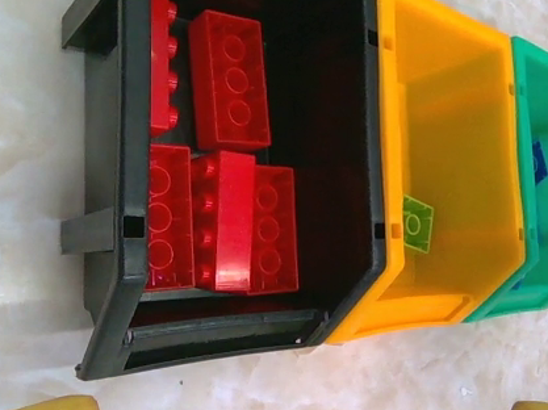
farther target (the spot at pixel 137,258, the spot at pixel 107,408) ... spot at pixel 107,408
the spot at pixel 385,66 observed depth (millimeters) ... 244
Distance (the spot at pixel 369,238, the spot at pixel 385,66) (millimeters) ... 82
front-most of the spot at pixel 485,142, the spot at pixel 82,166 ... spot at pixel 82,166
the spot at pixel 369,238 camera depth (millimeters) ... 228
